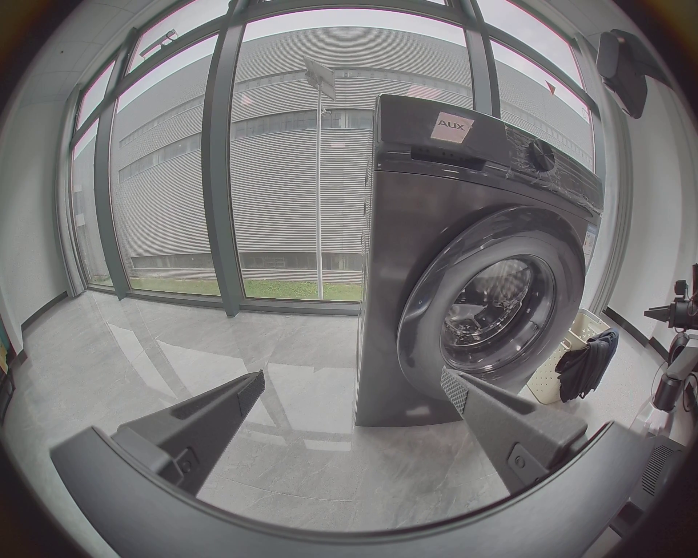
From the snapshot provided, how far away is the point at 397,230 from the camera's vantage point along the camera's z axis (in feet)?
0.913

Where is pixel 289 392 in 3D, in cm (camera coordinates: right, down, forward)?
(-22.9, 44.3, 65.4)

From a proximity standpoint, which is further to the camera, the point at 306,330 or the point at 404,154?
the point at 306,330

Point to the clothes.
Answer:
[585,367]

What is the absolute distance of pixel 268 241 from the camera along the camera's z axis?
3.490 ft

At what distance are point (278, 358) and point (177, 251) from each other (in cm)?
110.7

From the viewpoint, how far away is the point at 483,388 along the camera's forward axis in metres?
0.063

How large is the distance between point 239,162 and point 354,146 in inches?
25.63

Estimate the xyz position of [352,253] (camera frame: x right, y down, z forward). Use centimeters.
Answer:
(2.2, -14.8, 107.9)

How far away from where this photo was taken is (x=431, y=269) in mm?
268

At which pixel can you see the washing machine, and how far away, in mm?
(465, 240), 258 mm

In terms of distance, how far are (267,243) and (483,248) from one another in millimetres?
1080

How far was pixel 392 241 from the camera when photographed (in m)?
0.286

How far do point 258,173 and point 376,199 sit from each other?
0.963 m

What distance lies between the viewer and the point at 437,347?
1.139 ft

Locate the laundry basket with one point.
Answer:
(551,362)

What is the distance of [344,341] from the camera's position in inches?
37.45

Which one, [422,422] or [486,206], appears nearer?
[486,206]

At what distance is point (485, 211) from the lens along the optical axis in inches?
9.97

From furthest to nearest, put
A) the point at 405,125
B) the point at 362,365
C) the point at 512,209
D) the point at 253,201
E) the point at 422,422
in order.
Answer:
the point at 253,201 → the point at 422,422 → the point at 362,365 → the point at 512,209 → the point at 405,125
